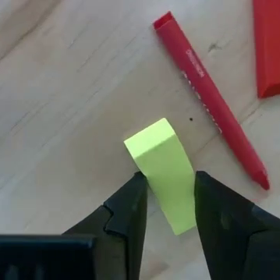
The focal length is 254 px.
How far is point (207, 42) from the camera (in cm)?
8.4
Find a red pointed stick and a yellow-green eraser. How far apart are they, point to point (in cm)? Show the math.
Red pointed stick: at (211, 100), depth ≈ 8.9 cm
Yellow-green eraser: at (162, 167), depth ≈ 9.0 cm
Offset in the image plane ≈ 2.9 cm
Depth offset = 9.0 - 8.9 = 0.1 cm
Straight-line distance = √(offset in the image plane² + depth offset²) = √(2.9² + 0.1²) = 2.9 cm
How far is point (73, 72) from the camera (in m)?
0.08
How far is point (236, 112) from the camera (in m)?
0.09
